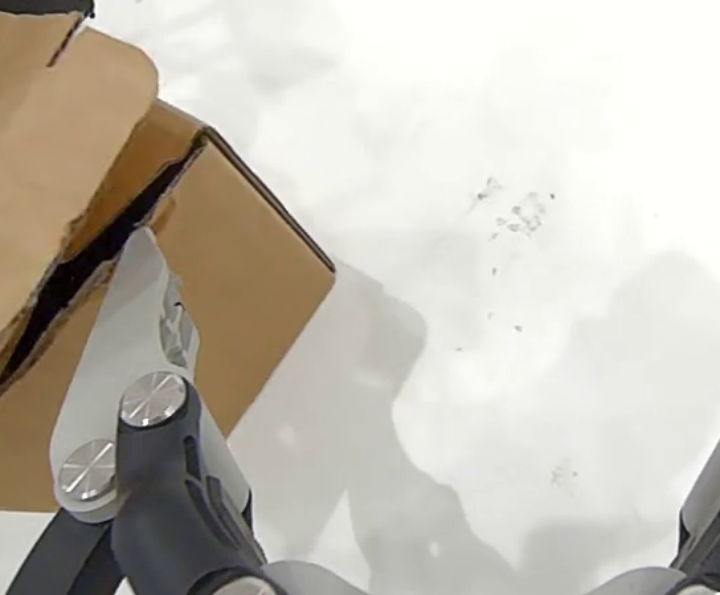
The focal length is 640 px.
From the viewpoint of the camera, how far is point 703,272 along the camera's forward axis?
0.17 m

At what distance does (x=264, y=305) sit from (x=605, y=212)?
0.10m

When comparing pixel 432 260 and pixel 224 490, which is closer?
pixel 224 490

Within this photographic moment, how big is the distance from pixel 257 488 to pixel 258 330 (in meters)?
0.04

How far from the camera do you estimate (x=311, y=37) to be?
9.56 inches

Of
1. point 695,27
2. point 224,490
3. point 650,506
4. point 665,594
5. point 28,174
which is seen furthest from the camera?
point 695,27

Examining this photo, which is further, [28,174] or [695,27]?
[695,27]

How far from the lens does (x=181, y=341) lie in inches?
4.78

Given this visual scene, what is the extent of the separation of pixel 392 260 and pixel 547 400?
0.06m

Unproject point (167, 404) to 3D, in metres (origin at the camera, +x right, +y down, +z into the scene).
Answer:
(-0.026, 0.014, 0.095)

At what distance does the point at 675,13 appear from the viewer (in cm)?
19.6

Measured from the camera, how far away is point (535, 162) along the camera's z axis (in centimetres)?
19.8

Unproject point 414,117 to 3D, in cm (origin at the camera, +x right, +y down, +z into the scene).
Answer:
(1.5, -6.0, 21.8)

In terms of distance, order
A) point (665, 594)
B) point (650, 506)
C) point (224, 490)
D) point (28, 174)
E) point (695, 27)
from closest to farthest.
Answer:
point (665, 594) → point (224, 490) → point (28, 174) → point (650, 506) → point (695, 27)

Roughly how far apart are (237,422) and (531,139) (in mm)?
122

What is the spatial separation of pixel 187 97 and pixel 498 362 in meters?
0.16

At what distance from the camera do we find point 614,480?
6.45 inches

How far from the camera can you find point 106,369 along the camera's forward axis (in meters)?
0.11

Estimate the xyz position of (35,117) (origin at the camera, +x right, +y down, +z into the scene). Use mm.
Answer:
(-58, -32, 125)

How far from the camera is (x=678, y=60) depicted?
0.626 feet

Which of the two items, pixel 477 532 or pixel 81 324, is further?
pixel 477 532

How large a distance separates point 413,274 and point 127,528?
0.13 meters

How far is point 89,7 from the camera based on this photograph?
231mm
